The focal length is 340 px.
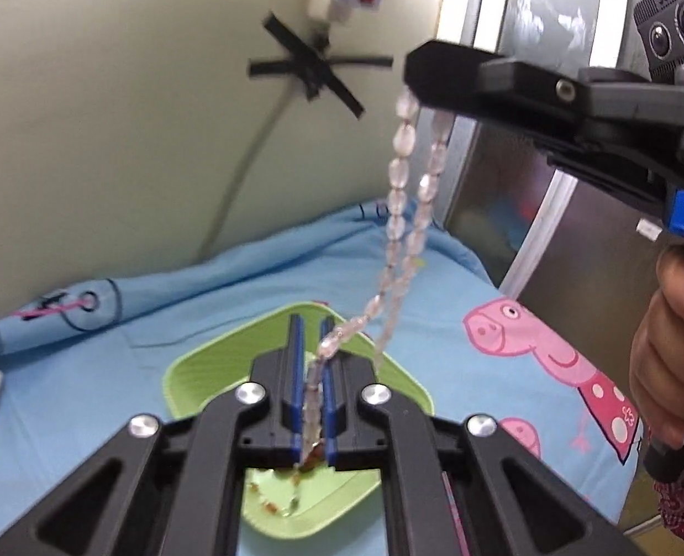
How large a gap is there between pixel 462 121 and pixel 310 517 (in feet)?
1.950

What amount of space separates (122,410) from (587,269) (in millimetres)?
642

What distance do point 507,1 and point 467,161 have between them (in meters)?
0.306

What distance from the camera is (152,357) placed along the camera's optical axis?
29.5cm

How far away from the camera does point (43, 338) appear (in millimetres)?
241

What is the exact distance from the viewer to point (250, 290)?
0.383 m

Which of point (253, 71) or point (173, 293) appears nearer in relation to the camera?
point (253, 71)

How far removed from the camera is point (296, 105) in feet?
1.174

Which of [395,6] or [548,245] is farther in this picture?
[548,245]

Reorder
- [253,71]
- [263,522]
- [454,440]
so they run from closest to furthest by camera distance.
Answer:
[454,440], [263,522], [253,71]

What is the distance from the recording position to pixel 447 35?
16.84 inches

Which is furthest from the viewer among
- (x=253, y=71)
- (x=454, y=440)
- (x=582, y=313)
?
(x=582, y=313)

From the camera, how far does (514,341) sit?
398 mm

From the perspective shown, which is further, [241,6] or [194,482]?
[241,6]

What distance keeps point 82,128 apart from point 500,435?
0.332 metres

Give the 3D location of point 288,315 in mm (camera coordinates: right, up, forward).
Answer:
(-51, -36, 320)

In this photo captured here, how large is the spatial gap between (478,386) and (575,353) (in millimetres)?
195

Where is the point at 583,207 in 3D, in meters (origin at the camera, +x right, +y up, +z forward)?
(0.370, 0.096, 0.415)

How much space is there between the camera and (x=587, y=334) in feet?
1.559

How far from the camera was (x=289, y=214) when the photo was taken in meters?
0.456

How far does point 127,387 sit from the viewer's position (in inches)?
10.40

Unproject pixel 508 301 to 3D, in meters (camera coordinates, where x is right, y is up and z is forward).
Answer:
(0.247, -0.038, 0.463)

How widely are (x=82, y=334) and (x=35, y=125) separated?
0.214m
